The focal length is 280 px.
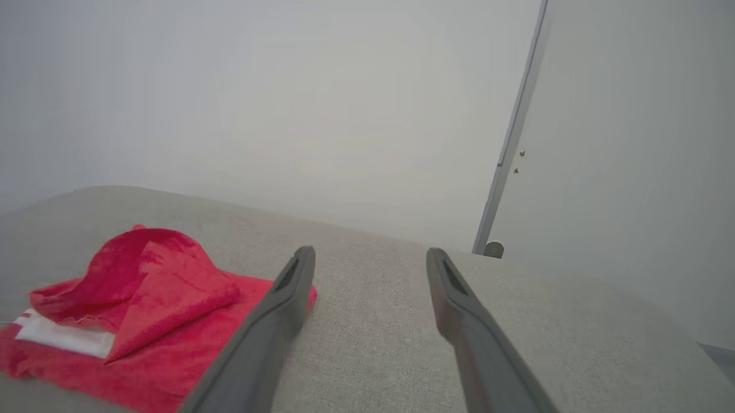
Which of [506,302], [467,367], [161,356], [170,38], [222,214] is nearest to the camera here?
[467,367]

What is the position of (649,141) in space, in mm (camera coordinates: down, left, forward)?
(-119, -520, 501)

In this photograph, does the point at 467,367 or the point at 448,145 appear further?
the point at 448,145

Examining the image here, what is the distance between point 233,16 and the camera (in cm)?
56.3

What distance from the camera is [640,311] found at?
336 mm

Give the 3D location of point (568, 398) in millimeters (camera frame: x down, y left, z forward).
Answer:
(160, -168, 228)

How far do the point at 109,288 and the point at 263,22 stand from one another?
0.543m

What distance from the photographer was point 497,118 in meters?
0.522

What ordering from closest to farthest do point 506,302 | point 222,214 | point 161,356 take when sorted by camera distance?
1. point 161,356
2. point 506,302
3. point 222,214

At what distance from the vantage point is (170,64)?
24.40 inches

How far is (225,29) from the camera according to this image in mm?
574

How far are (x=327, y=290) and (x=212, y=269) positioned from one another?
0.118 m

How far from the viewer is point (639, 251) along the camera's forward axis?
582 millimetres

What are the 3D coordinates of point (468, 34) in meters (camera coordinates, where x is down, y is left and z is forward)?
(-0.295, -0.174, 0.481)

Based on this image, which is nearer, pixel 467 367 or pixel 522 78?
pixel 467 367

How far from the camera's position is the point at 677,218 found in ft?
1.760

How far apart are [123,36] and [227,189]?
40.3cm

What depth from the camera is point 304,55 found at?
1.852 ft

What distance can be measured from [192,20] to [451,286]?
74.9cm

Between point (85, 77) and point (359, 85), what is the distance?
2.173 feet

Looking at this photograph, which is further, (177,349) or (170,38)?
(170,38)

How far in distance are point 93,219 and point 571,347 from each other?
0.640 meters

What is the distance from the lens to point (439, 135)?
0.561 meters
